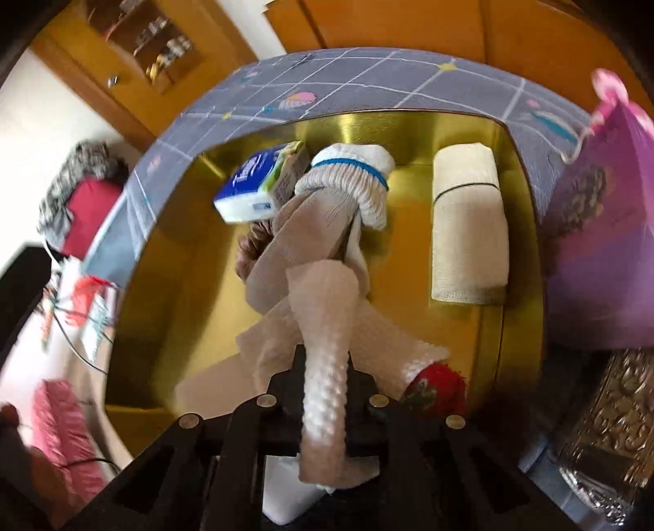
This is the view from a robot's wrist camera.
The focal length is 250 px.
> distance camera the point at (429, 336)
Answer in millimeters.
The camera is 131 millimeters from the point at (429, 336).
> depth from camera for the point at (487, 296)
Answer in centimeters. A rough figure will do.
Depth: 11 centimeters.
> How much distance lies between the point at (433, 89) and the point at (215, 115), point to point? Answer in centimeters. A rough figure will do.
Looks like 41 centimeters.
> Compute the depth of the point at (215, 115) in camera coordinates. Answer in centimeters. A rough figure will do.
Depth: 39 centimeters.
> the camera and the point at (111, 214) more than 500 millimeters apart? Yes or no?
yes
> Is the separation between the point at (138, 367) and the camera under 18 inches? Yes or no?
yes
